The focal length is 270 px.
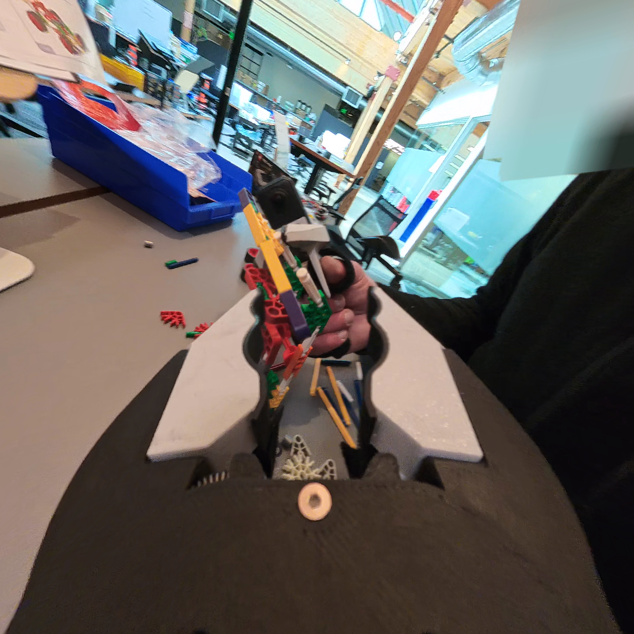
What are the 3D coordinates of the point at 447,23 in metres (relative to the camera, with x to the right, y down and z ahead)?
(1.426, -3.198, 2.896)

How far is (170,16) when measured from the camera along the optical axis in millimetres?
4205

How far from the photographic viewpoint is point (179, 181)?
41.5cm

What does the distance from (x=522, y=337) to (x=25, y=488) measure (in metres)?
0.40

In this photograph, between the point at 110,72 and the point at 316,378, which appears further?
the point at 110,72

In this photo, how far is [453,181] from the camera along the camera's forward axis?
149.69 inches

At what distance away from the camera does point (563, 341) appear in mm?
219

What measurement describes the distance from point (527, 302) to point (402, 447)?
0.915 ft

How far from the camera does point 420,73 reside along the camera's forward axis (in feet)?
10.32

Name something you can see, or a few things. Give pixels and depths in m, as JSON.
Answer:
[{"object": "blue bin", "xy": [137, 171], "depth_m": 0.429}, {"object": "instruction sheet", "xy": [45, 38], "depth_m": 0.246}, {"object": "table", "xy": [85, 343], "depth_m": 0.251}]

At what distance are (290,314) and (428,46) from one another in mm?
4408

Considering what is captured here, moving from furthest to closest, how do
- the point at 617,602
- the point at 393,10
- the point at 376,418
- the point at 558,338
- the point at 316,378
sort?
the point at 393,10, the point at 316,378, the point at 558,338, the point at 617,602, the point at 376,418

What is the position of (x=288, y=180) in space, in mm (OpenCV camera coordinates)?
(-31, -149, 289)

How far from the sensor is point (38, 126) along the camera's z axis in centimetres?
213.1

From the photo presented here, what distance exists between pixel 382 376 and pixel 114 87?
3.00m

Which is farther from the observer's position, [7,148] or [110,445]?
[7,148]

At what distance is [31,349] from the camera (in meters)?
0.23

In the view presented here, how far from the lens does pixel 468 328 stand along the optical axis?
37.3cm
